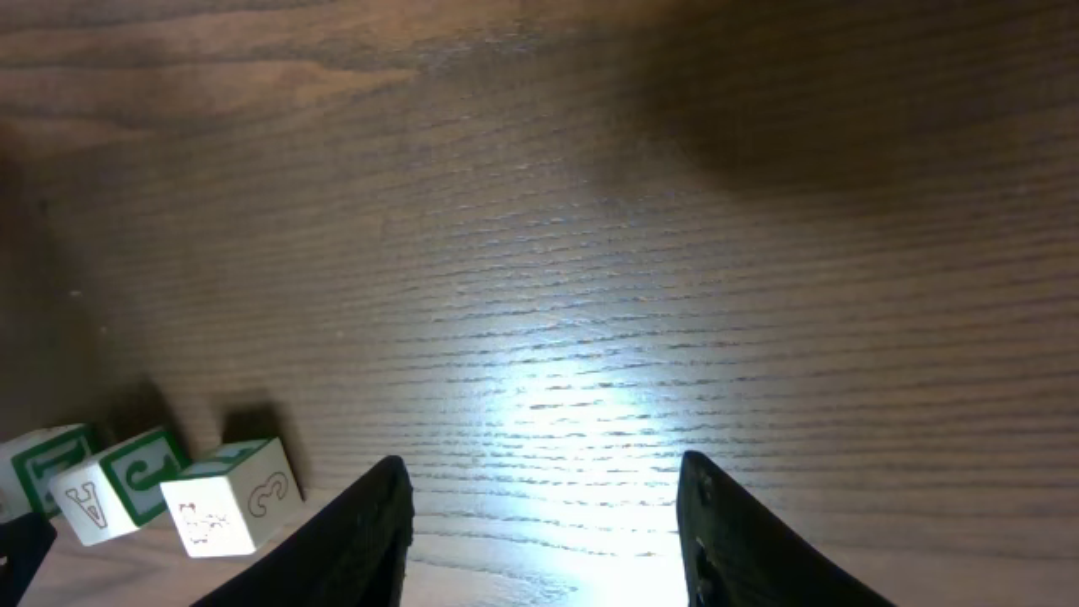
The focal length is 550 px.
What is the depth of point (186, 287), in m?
0.203
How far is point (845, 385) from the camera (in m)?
0.159
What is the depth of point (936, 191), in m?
0.142
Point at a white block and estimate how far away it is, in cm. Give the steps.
Pixel: (46, 449)
Opposite edges: (41, 431), (51, 517)
Size in pixels = sqrt((51 - 41)**2 + (517 - 431)**2) = 87 px
Real size ~ 3.4 cm
Depth = focal length * real size / size in pixels = 550 * 3.4 / 87 = 21.5 cm
